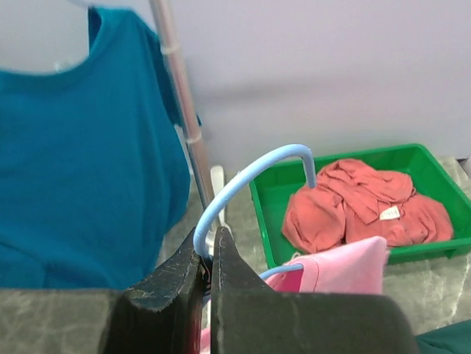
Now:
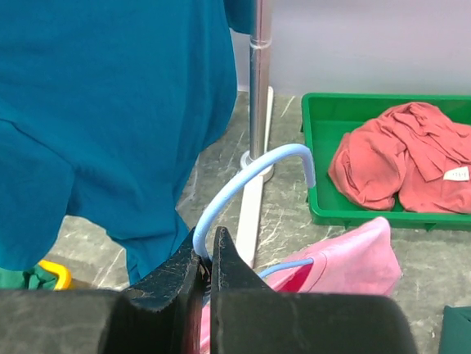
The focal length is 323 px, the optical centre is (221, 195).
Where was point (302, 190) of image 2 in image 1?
[262, 251]
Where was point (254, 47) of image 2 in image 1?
[188, 142]
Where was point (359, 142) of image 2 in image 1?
[302, 200]
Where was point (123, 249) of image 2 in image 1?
hidden
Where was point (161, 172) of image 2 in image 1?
[129, 257]
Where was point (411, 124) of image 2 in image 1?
[343, 178]
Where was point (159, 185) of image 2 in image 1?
[129, 270]
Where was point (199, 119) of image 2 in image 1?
[158, 204]
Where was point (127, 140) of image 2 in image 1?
[93, 233]
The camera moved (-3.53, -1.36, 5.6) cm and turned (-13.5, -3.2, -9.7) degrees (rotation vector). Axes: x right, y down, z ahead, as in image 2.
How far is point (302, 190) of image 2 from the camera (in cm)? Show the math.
In image 1: (262, 251)
Lens distortion: small
Without the rotation = (262, 251) rotated by (13.5, 3.2, 9.7) degrees = (276, 182)
Shift in x = 276 − 302 = -26 px
Pixels from centre = 276 − 221 = 55 px
Depth = (focal length × move right − pixels from centre × move ahead) / shift = (323 × (-3.53) − 55 × 5.6) / (-26) = (-1140.19 − 308) / (-26) = -1448.19 / (-26) = 55.7 cm
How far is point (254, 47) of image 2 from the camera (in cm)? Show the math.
In image 1: (188, 142)
Lens distortion: small
Without the rotation = (188, 142) rotated by (13.5, 3.2, 9.7) degrees = (221, 56)
Shift in x = 221 − 254 = -33 px
Pixels from centre = 221 − 221 = 0 px
Depth = (focal length × move right − pixels from centre × move ahead) / shift = (323 × (-3.53) − 0 × 5.6) / (-33) = (-1140.19 − 0) / (-33) = -1140.19 / (-33) = 34.6 cm
